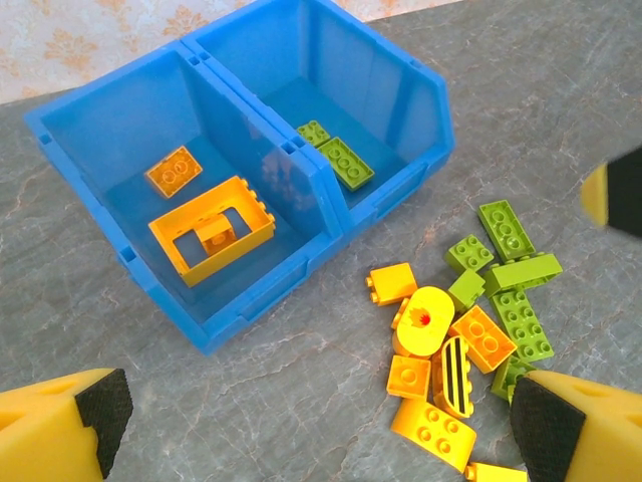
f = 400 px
- Find the distance between the blue bin at (x=261, y=291) and the camera. Report lengths in centimetres. No need to be exact. Number only.
= 32
- The blue bin at (x=261, y=291) to pixel (x=187, y=101), how far? Report lengths in centimetres. No need to be exact. Number only.
= 23
- Which one is deeper in the image, pixel (x=411, y=458) or pixel (x=594, y=32)?
= pixel (x=594, y=32)
